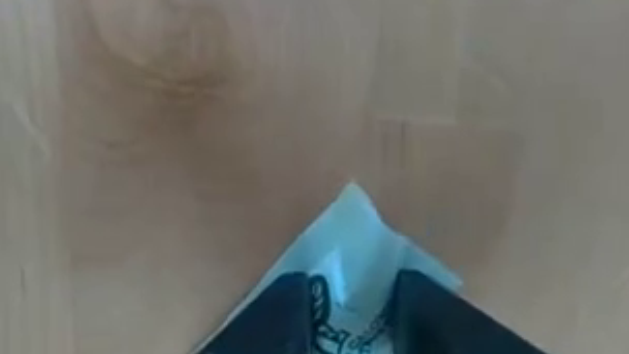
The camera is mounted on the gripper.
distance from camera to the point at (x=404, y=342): 9 cm
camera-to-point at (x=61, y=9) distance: 8 cm
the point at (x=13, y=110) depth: 9 cm
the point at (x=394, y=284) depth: 10 cm
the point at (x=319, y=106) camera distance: 9 cm
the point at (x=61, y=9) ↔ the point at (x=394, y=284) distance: 6 cm
